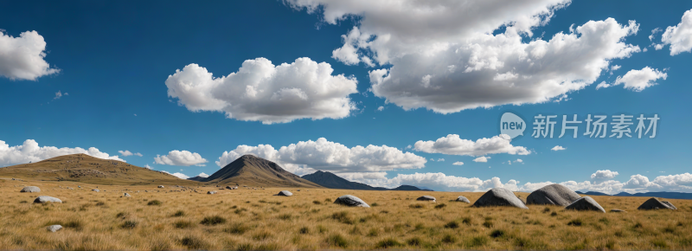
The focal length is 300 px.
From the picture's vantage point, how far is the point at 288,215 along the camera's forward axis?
16531 millimetres

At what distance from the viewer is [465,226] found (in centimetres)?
1382

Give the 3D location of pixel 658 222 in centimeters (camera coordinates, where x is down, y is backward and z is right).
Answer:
(479, -1502, 1553)

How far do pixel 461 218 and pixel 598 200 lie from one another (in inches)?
1179

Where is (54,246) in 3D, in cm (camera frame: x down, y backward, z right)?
(362, -908, -874)

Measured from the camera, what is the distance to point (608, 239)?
10672 millimetres

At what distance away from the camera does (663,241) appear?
34.3 ft

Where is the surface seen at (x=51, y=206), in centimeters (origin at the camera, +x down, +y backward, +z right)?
(539, -2014, -1962)

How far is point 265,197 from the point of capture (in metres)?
31.9

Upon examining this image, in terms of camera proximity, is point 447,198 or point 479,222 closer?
point 479,222

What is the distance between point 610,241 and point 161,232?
1610 cm

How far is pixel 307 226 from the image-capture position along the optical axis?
504 inches

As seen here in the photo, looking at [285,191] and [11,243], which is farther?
[285,191]

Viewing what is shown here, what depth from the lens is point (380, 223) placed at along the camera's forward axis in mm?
14430

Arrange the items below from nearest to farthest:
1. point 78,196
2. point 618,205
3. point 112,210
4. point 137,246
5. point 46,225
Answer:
point 137,246, point 46,225, point 112,210, point 618,205, point 78,196

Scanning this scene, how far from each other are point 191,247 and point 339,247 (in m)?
4.72

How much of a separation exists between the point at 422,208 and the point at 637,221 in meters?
11.5

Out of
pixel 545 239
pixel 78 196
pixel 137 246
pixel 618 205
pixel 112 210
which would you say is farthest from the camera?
pixel 78 196

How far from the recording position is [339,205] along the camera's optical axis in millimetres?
22734

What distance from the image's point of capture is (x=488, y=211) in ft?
63.8

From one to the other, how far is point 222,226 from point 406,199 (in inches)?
879

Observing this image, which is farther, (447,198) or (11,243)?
(447,198)

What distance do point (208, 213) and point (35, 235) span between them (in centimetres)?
734
